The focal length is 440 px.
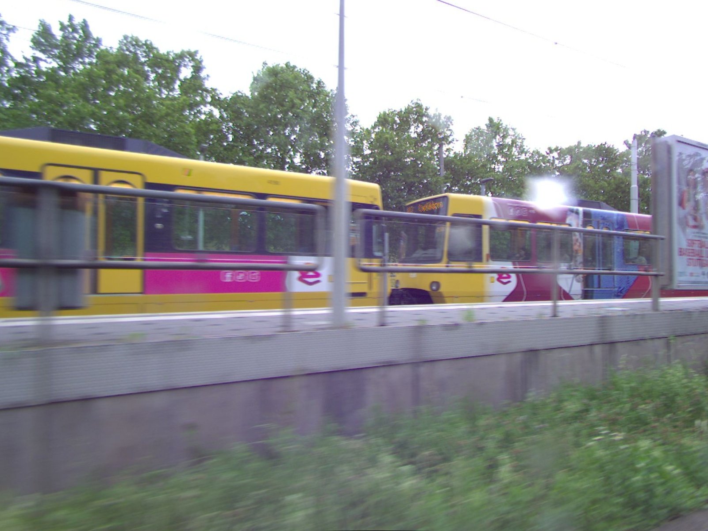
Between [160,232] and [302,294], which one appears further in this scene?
[302,294]

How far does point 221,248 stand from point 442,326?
19.6 feet

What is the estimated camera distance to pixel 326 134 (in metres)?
3.28

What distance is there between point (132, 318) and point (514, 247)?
13217 mm

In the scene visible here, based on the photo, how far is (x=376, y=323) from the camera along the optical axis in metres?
3.39

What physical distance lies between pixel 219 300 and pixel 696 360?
758 cm

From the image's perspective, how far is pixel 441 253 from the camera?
10.8 metres

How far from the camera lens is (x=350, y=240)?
131 inches

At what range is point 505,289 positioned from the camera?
11596 mm

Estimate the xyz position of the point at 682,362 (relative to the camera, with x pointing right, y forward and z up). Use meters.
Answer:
(3.73, 4.73, -1.06)

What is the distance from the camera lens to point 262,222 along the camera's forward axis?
8.86 m

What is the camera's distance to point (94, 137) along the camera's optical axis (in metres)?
7.99

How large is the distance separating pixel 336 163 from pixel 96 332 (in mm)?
2070

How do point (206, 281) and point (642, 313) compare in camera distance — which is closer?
point (642, 313)

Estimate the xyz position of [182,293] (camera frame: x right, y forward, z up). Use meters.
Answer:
(-3.09, 8.08, -0.49)

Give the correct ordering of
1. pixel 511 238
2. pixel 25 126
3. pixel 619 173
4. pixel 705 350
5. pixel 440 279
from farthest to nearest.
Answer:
pixel 619 173, pixel 511 238, pixel 440 279, pixel 25 126, pixel 705 350

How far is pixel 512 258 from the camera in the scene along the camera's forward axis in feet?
38.3

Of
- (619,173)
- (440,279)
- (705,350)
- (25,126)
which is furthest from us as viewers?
(619,173)

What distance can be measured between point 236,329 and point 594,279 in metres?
12.8

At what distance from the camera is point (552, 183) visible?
38.4 metres

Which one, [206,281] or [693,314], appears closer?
[693,314]

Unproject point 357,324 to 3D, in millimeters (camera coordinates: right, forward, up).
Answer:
(32, 3397, -439)

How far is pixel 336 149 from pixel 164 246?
5.71m
